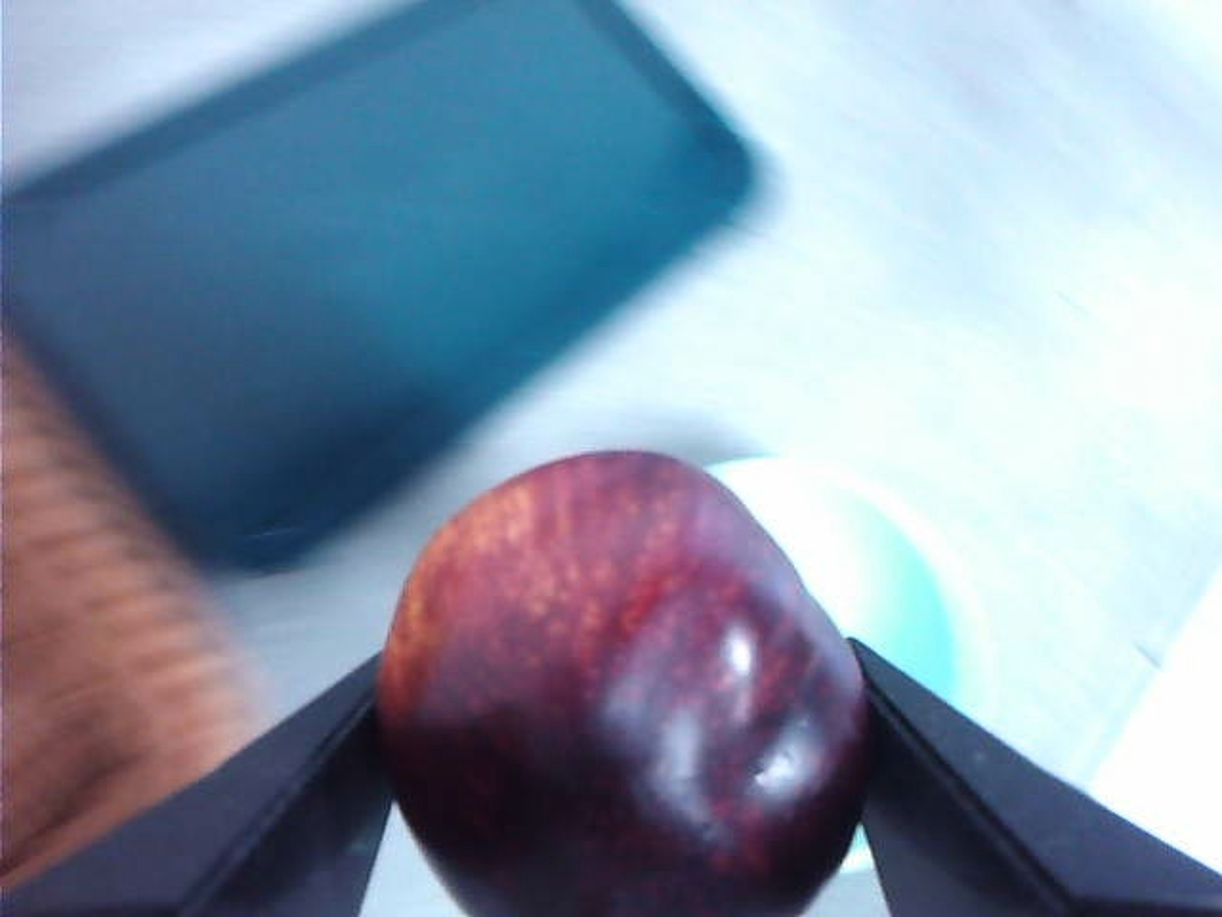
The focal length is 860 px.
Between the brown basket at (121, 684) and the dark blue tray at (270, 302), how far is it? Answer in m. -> Roughly 0.134 meters.
